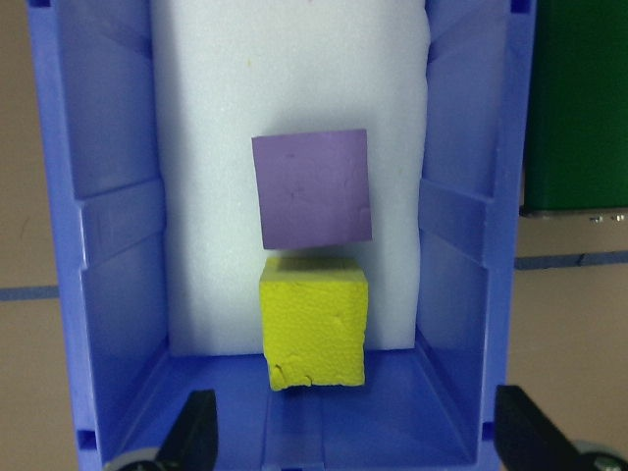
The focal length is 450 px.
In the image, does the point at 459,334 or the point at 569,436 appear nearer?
the point at 459,334

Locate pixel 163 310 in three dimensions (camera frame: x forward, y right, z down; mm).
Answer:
(292, -99, 48)

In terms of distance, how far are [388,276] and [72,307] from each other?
0.610 feet

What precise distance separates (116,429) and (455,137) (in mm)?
234

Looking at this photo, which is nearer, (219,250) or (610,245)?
(219,250)

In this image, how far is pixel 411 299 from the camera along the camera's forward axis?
307 mm

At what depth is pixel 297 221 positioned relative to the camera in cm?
24.0

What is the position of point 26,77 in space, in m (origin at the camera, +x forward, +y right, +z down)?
(0.306, -0.197, -0.107)

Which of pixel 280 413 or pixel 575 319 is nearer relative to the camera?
pixel 280 413

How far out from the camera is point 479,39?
0.702 ft

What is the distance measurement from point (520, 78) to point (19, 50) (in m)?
0.31

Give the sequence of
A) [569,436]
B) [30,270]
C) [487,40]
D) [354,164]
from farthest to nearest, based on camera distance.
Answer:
[569,436] > [30,270] > [354,164] > [487,40]

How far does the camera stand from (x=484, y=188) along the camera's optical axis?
21.3 cm

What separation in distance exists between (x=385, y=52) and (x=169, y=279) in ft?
0.65

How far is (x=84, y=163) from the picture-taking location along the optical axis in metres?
0.20

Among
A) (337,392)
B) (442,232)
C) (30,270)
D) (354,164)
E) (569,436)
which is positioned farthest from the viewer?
(569,436)

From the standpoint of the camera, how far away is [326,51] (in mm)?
275

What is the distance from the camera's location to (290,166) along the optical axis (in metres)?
0.23

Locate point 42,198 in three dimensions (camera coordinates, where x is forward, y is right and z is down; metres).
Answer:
(0.322, -0.196, -0.026)

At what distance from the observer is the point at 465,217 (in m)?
0.23

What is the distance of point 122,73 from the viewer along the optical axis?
23.8 cm

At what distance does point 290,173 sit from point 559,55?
0.528ft

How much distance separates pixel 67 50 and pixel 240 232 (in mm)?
139
